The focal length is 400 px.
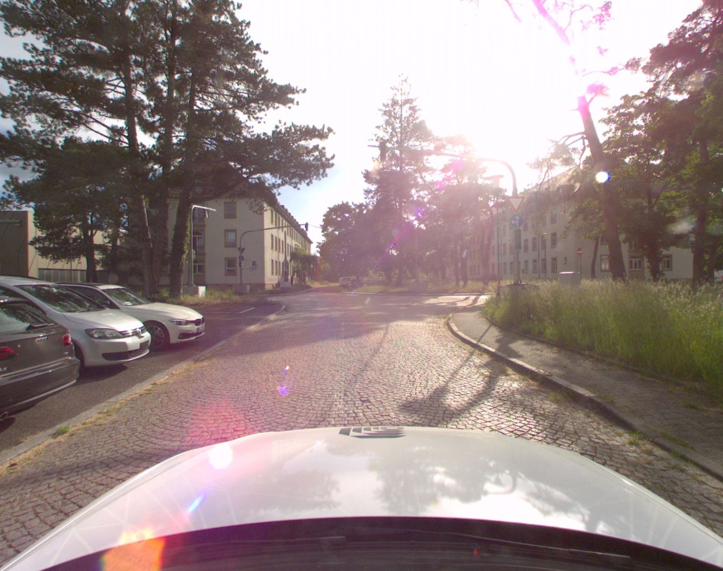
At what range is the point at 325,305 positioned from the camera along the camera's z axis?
915 inches

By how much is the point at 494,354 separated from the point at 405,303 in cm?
1643

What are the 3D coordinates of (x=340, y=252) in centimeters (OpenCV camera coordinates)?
(-297, -474, 5650)

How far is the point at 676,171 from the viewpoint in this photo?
23371 mm

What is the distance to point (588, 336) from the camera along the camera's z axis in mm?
7555

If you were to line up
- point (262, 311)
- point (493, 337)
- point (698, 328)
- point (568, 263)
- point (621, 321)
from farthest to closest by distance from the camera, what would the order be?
point (568, 263) → point (262, 311) → point (493, 337) → point (621, 321) → point (698, 328)

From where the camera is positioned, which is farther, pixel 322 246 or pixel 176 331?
pixel 322 246

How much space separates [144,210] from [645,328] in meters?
22.8

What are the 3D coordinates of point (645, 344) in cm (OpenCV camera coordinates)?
(445, 90, 617)

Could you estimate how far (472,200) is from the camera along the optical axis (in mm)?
34665

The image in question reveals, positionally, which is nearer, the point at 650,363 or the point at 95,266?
the point at 650,363

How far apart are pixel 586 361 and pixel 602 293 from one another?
2.53 meters

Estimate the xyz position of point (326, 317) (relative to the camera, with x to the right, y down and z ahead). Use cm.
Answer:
(-139, 126, 1590)

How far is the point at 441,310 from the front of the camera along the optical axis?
19326 millimetres

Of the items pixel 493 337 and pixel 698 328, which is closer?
pixel 698 328

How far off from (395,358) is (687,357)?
4.43m

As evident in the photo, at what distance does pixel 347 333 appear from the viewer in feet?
36.3

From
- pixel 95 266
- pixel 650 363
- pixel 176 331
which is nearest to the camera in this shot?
pixel 650 363

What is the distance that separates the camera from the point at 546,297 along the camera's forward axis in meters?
9.71

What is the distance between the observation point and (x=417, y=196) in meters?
40.9

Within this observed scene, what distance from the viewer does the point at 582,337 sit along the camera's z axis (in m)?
7.62

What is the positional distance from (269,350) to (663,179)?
101 feet

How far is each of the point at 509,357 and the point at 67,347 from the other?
22.2 feet
